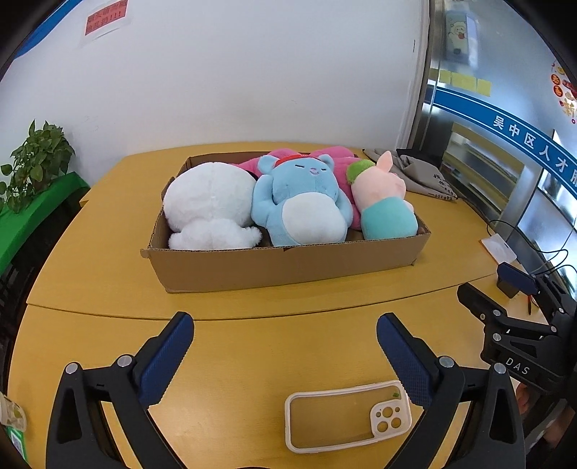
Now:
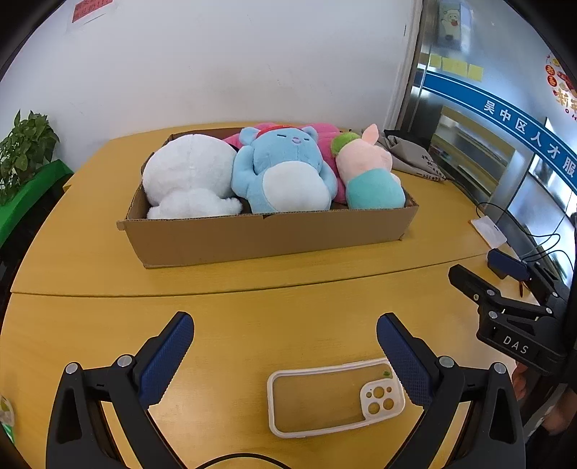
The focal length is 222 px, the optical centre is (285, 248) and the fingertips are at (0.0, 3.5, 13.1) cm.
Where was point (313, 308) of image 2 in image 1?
[330, 334]
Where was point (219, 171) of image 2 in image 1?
[239, 202]
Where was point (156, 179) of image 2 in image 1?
[178, 207]
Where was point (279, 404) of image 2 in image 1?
[295, 423]
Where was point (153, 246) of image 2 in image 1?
[176, 274]
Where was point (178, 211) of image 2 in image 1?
[200, 240]
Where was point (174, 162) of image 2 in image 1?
[195, 191]
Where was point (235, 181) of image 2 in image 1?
[255, 210]
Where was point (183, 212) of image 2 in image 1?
[205, 242]
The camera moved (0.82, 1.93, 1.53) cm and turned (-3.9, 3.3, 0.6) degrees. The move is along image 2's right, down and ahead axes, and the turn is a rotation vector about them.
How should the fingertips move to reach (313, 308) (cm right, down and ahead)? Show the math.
Match in image 1: (330, 334)
Lens distortion: small
Without the rotation = (330, 334) rotated by (3.9, -3.3, -0.6) degrees = (317, 316)
Disparity in y = 316 - 308 = 8 px, too small to triangulate
Estimated depth: about 27.3 cm
Right of the camera: about 3.6 cm
Down from the camera: about 7.5 cm
Offset = (right, down, depth) - fingertips = (3.6, 7.5, 27.3) - (0.0, 3.5, 13.1) = (3.6, 4.0, 14.2) cm
If I closed now, would that point be between the fingertips? no
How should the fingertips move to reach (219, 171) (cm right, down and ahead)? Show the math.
Match in image 1: (239, 202)
Lens distortion: too large to triangulate
Estimated depth: about 28.8 cm
Right of the camera: about -9.4 cm
Down from the camera: about -10.8 cm
Offset = (right, down, depth) - fingertips = (-9.4, -10.8, 28.8) - (0.0, 3.5, 13.1) = (-9.4, -14.3, 15.7) cm
If I closed now, would that point be between the fingertips? no
